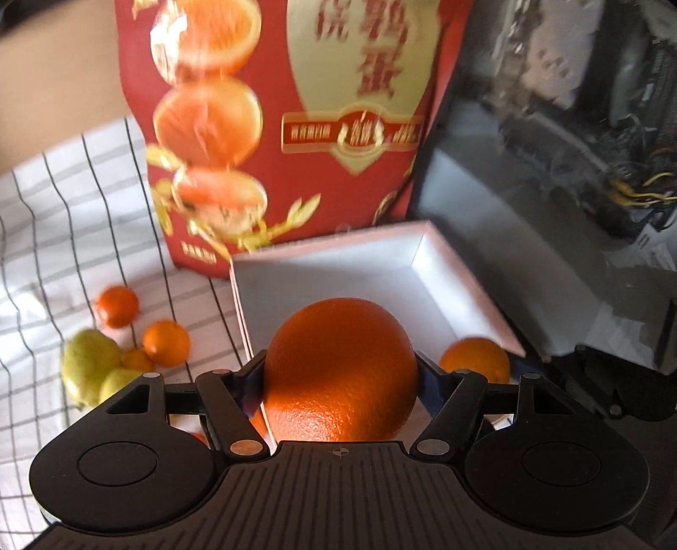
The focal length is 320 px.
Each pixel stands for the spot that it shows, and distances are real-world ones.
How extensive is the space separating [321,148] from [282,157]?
0.098ft

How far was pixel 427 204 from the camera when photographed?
34.6 cm

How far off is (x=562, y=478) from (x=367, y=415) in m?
0.07

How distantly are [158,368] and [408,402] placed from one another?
9.14 inches

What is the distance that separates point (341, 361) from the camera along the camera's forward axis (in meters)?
0.11

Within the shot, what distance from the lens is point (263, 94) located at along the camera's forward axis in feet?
0.60

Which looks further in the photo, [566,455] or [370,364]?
[370,364]

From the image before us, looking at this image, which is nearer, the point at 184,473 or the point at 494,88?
the point at 184,473

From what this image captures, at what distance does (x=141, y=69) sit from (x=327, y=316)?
211 millimetres

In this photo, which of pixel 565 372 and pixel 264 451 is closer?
pixel 264 451

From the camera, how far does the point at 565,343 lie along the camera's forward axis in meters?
0.22

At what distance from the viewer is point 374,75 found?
192 millimetres

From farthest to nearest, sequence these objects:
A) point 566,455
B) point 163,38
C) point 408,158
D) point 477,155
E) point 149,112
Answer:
1. point 477,155
2. point 408,158
3. point 149,112
4. point 163,38
5. point 566,455

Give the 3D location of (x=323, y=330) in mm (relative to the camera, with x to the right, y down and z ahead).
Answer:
(-6, 19, 117)

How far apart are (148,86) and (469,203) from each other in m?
0.30

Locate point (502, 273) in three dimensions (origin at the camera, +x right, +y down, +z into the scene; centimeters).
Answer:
(15.8, -0.6, 27.6)

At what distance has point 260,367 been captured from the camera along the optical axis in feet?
0.38

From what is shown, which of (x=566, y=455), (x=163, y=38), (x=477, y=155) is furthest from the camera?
(x=477, y=155)

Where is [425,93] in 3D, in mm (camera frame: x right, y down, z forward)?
(69, -149, 216)

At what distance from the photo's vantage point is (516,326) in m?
0.27

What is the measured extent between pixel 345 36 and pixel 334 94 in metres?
0.04

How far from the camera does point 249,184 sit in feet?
0.76

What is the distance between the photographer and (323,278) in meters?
0.31
